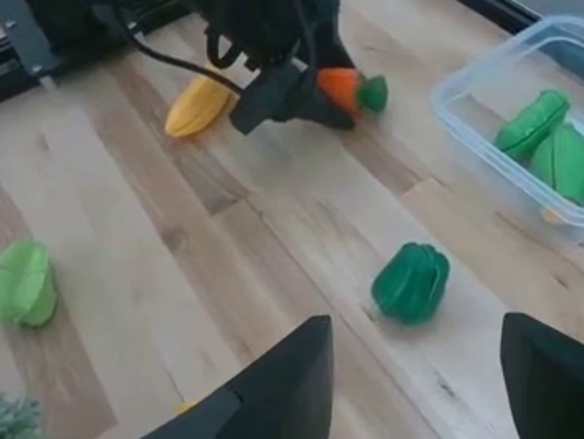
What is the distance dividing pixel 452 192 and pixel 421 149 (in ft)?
0.18

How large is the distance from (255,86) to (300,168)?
0.284ft

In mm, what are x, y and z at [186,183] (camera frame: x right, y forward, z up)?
(-92, 499, 32)

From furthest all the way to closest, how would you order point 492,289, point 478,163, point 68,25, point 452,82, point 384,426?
point 68,25, point 478,163, point 452,82, point 492,289, point 384,426

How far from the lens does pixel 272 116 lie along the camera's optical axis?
0.43m

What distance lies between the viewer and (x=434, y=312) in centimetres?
37.5

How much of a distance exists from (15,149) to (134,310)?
24.7 centimetres

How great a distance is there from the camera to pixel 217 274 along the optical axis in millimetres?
434

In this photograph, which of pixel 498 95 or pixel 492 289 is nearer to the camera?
pixel 492 289

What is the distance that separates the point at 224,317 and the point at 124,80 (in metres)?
0.32

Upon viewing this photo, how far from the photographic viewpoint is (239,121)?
0.45m

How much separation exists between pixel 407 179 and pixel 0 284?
320 mm

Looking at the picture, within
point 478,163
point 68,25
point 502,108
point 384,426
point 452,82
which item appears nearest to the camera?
point 384,426

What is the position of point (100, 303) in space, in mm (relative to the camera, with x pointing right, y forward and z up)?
(-147, 439, -66)

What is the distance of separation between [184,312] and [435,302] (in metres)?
0.19

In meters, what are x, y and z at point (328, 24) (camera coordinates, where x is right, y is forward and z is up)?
(0.034, 0.480, 0.171)

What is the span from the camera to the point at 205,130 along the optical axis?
537mm

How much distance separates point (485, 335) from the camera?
357 mm

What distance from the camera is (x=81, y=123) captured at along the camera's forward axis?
57.8cm

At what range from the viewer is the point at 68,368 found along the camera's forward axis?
1.346 feet

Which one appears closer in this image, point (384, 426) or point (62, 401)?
point (384, 426)

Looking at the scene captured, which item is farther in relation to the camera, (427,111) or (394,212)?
(427,111)

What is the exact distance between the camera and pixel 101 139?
0.56 m
